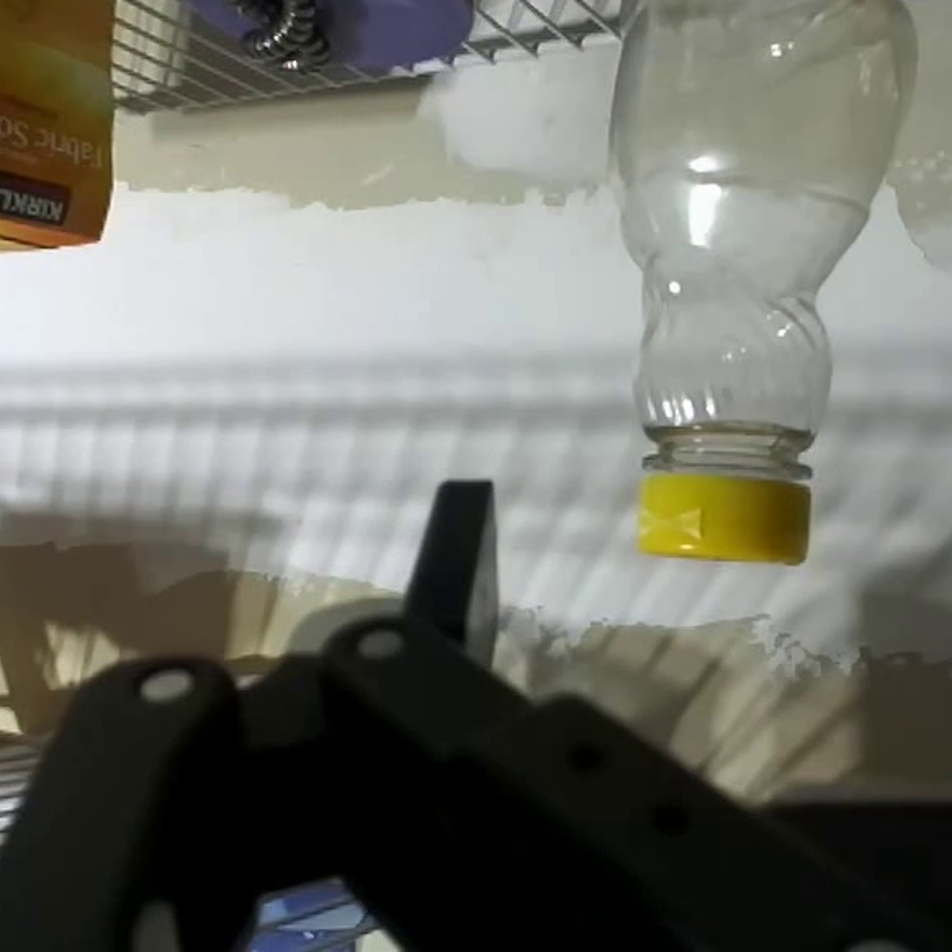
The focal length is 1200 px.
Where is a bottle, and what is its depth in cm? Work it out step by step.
Location: (767, 49)
Opposite edges: (613, 158), (884, 170)
Size in the image = √((884 - 613)² + (170 - 158)²) = 271 px
True size ≈ 6.0 cm
Depth = focal length · true size / size in the image = 1200 · 6.0 / 271 = 26.6 cm
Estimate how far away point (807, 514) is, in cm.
24.2
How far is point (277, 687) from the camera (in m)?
0.12
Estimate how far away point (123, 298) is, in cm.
76.7
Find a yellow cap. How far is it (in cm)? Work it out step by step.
Location: (717, 516)
Opposite edges: (640, 511), (808, 523)
Size in the image = √((808 - 640)² + (523 - 511)²) = 168 px
True size ≈ 3.3 cm
Depth = focal length · true size / size in the image = 1200 · 3.3 / 168 = 23.6 cm
